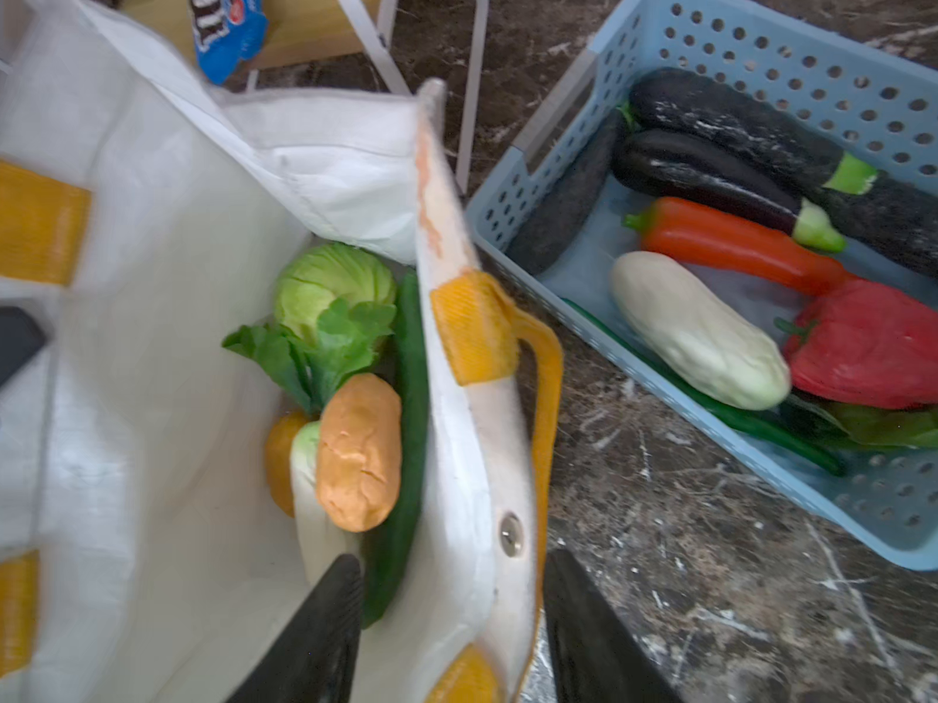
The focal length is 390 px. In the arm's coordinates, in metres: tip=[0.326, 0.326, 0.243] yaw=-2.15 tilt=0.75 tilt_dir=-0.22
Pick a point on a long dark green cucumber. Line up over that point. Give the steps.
Long dark green cucumber: at (408, 426)
Spot straight below the gripper: (504, 520)
Error right in the image ≈ -0.079 m
Error up in the image ≈ 0.040 m
Image right, in the arm's axes = (cos(yaw), sin(yaw)) = (cos(-2.15), sin(-2.15)) = (-0.547, -0.837)
Image up, in the arm's axes = (-sin(yaw), cos(yaw)) = (0.837, -0.547)
Move = error right × image right + error up × image up = -0.079 × (-0.547, -0.837) + 0.040 × (0.837, -0.547) = (0.077, 0.044) m
Target = tip + move = (0.326, 0.326) + (0.077, 0.044) = (0.403, 0.370) m
Distance to move = √(0.077² + 0.044²) = 0.089 m
Lined up already (within 0.02 m)? 0.089 ≥ 0.02, so no
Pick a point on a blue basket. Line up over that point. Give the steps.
Blue basket: at (866, 91)
Spot straight below the gripper: (504, 520)
Error right in the image ≈ 0.211 m
Error up in the image ≈ 0.222 m
Image right, in the arm's axes = (cos(yaw), sin(yaw)) = (cos(-2.15), sin(-2.15)) = (-0.547, -0.837)
Image up, in the arm's axes = (-sin(yaw), cos(yaw)) = (0.837, -0.547)
Move = error right × image right + error up × image up = 0.211 × (-0.547, -0.837) + 0.222 × (0.837, -0.547) = (0.070, -0.298) m
Target = tip + move = (0.326, 0.326) + (0.070, -0.298) = (0.396, 0.028) m
Distance to move = √(0.070² + (-0.298)²) = 0.306 m
Lined up already (within 0.02 m)? 0.306 ≥ 0.02, so no
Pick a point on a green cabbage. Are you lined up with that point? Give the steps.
Green cabbage: at (332, 280)
Spot straight below the gripper: (504, 520)
Error right in the image ≈ -0.126 m
Error up in the image ≈ 0.135 m
Image right, in the arm's axes = (cos(yaw), sin(yaw)) = (cos(-2.15), sin(-2.15)) = (-0.547, -0.837)
Image up, in the arm's axes = (-sin(yaw), cos(yaw)) = (0.837, -0.547)
Move = error right × image right + error up × image up = -0.126 × (-0.547, -0.837) + 0.135 × (0.837, -0.547) = (0.182, 0.032) m
Target = tip + move = (0.326, 0.326) + (0.182, 0.032) = (0.508, 0.358) m
Distance to move = √(0.182² + 0.032²) = 0.185 m
Lined up (within 0.02 m)? 0.185 ≥ 0.02, so no
